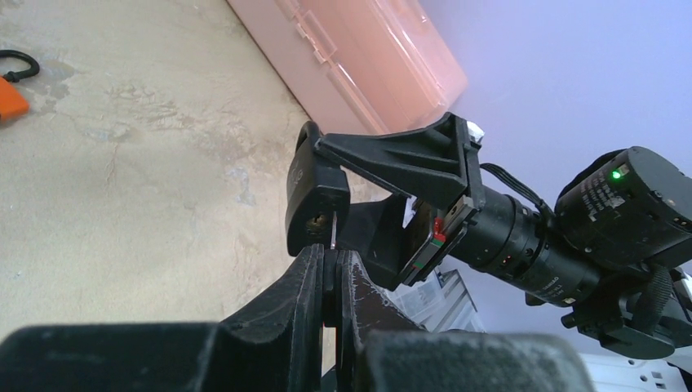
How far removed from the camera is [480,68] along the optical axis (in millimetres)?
634

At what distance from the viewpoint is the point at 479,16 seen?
0.62 metres

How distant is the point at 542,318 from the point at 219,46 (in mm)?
752

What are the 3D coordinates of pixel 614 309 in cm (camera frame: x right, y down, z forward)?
(18.2, 7.7, 24.1)

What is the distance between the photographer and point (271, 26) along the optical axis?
0.56 metres

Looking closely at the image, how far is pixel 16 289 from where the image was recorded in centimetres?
27.8

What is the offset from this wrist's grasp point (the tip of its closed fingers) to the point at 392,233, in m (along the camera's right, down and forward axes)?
(0.037, 0.001, 0.106)

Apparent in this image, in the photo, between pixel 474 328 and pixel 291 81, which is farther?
pixel 474 328

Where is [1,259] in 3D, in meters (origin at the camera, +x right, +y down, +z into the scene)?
(-0.279, 0.049, 0.279)

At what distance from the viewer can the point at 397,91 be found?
0.52 meters

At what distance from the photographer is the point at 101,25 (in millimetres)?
417

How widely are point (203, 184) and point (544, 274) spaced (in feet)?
1.22

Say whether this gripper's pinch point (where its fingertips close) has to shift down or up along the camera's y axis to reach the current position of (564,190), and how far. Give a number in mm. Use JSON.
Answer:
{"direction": "up", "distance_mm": 29}

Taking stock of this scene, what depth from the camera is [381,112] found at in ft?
1.80

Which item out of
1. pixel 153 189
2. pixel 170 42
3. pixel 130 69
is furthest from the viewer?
pixel 170 42

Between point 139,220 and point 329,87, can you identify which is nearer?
point 139,220

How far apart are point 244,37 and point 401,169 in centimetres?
51.0

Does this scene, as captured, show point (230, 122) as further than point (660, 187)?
Yes

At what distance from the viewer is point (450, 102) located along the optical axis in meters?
0.53

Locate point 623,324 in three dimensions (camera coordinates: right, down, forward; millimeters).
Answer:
(185, 86, 237)

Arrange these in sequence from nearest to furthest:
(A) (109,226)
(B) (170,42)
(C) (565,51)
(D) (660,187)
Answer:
(D) (660,187) → (A) (109,226) → (B) (170,42) → (C) (565,51)

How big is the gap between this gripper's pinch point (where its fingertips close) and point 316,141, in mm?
78

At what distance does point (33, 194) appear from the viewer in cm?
31.0

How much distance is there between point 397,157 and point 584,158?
515 millimetres

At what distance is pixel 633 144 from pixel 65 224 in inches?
29.07

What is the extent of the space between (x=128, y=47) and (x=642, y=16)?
698 mm

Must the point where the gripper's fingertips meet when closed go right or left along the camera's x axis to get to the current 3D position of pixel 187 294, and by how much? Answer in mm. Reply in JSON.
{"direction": "left", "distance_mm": 164}
